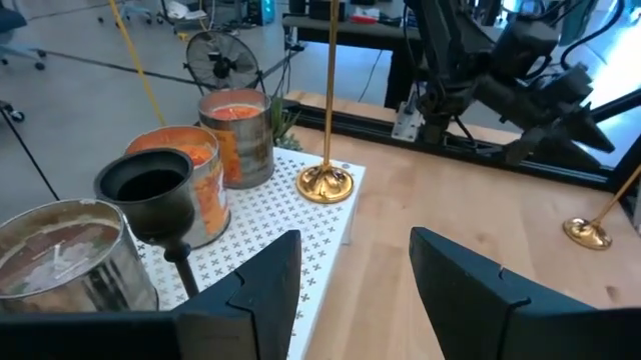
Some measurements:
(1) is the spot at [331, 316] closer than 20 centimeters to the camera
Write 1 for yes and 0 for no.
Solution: 0
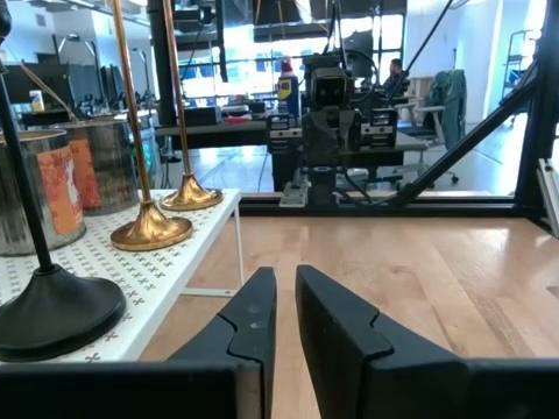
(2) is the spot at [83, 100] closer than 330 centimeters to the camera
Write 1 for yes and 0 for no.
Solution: 0
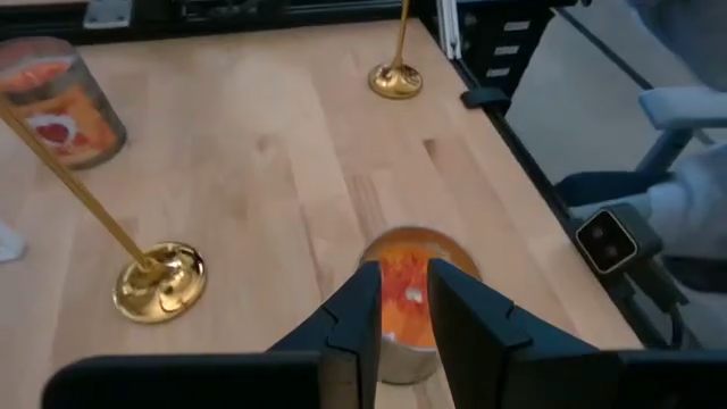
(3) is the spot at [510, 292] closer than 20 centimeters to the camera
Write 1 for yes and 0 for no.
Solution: 0
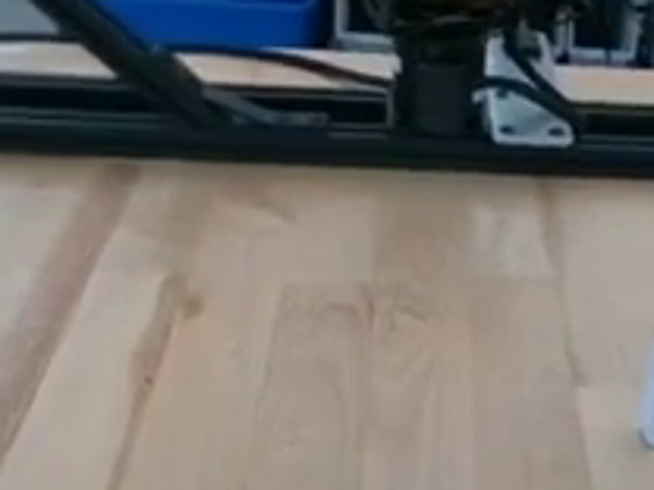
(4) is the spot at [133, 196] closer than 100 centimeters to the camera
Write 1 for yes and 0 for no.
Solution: 1
